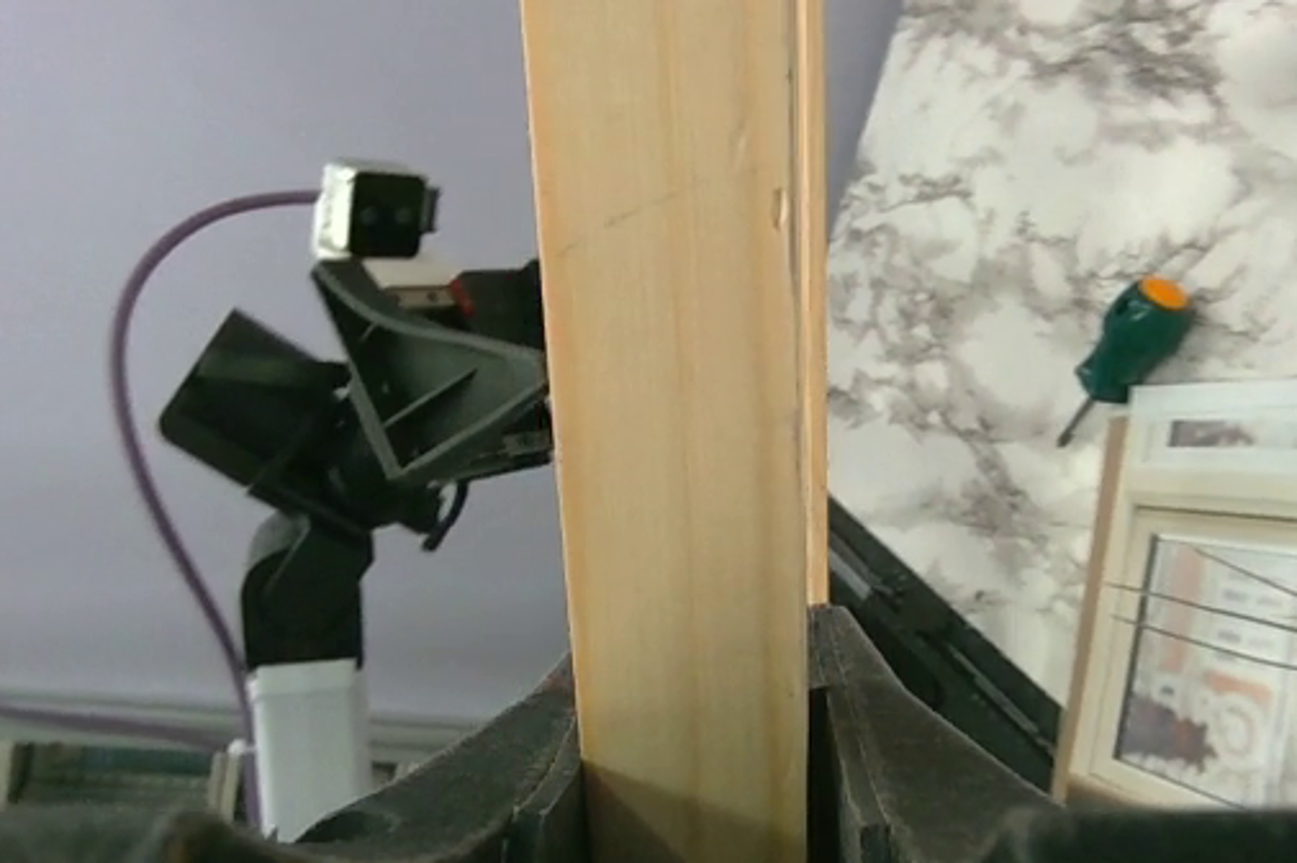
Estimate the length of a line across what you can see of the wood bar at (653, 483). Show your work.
Real size ≈ 2.0 cm
Endpoints: (560, 487), (806, 479)
Size in pixels = √((806 − 560)² + (487 − 479)²) = 246 px
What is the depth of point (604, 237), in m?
0.077
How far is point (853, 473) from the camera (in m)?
0.710
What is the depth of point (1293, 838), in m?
0.033
